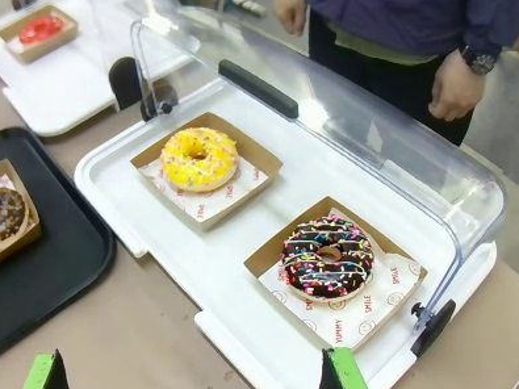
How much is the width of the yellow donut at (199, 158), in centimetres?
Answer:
roughly 9.1 centimetres
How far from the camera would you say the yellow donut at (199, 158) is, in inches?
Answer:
roughly 22.6 inches
